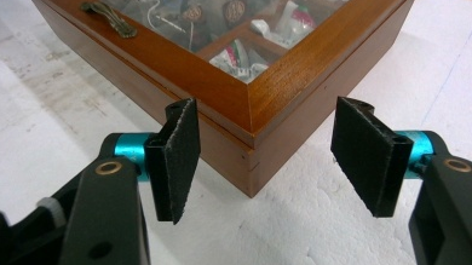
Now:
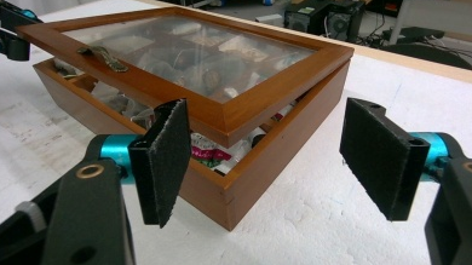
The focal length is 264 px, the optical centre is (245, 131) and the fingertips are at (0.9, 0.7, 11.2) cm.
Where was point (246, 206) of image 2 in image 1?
[272, 170]
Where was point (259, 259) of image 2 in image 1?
[285, 234]
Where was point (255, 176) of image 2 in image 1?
[287, 136]
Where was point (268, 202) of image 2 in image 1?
[298, 166]
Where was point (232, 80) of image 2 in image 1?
[261, 11]
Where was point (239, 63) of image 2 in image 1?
out of view
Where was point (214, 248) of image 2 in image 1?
[232, 217]
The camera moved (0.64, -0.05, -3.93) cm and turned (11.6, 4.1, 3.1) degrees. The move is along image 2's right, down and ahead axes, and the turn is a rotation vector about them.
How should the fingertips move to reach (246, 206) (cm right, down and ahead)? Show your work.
Match in image 1: (272, 170)
Lens distortion: small
Corrected for the turn = (272, 170) rotated by (-11.6, -4.1, -3.1) degrees = (258, 226)
Disparity in y = 226 - 206 = 20 px
Pixels from centre = 226 - 131 = 95 px
Depth = (focal length * move down - pixels from centre * move ahead) / disparity = (264 * (-0.05) - 95 * (-3.93)) / 20 = (-13.2 - (-373.35)) / 20 = 360.15 / 20 = 18.0 cm
Right of the camera = (x - centre x) * depth / focal length = (246 - 245) * 18.0 / 264 = 0.1 cm
Down from the camera = (y - centre y) * depth / focal length = (206 - 131) * 18.0 / 264 = 5.1 cm
Offset = (right, down, depth) - fingertips = (0.1, 5.1, 18.0) - (0.9, 0.7, 11.2) = (-0.8, 4.4, 6.8) cm
Would closing now pinch that exact spot? no
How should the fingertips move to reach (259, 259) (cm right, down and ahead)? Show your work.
Match in image 1: (285, 234)
Lens distortion: small
Corrected for the turn = (285, 234) rotated by (-11.6, -4.1, -3.1) degrees = (277, 298)
Disparity in y = 298 - 259 = 39 px
Pixels from centre = 298 - 131 = 167 px
Depth = (focal length * move down - pixels from centre * move ahead) / disparity = (264 * (-0.05) - 167 * (-3.93)) / 39 = (-13.2 - (-656.31)) / 39 = 643.11 / 39 = 16.5 cm
Right of the camera = (x - centre x) * depth / focal length = (259 - 245) * 16.5 / 264 = 0.9 cm
Down from the camera = (y - centre y) * depth / focal length = (259 - 131) * 16.5 / 264 = 8.0 cm
Offset = (right, down, depth) - fingertips = (0.9, 8.0, 16.5) - (0.9, 0.7, 11.2) = (0.0, 7.3, 5.3) cm
Would closing now pinch that exact spot? no
